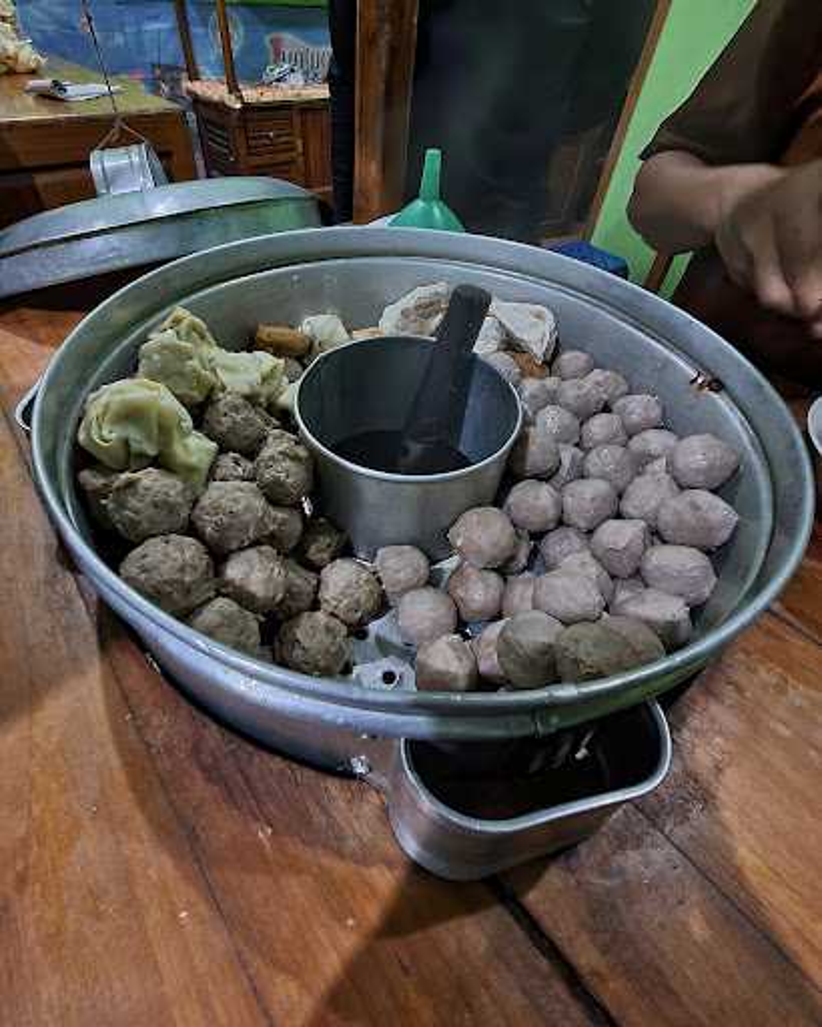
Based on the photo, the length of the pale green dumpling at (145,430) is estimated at 6.5 cm.
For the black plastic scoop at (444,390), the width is 2.7 cm.
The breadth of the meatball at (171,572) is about 4.1 cm.
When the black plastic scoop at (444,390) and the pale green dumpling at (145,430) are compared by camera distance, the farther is the black plastic scoop.
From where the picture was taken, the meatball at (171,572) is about 31.4 cm away.
